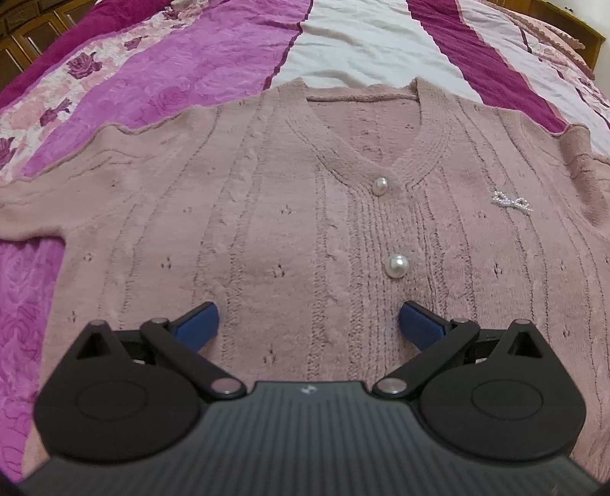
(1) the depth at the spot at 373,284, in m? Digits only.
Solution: 0.152
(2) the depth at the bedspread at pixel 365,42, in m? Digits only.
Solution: 0.414
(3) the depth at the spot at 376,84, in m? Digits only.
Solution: 0.289
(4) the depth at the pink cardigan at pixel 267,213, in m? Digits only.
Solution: 0.188
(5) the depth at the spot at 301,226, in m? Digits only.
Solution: 0.180
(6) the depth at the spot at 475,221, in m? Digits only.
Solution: 0.176
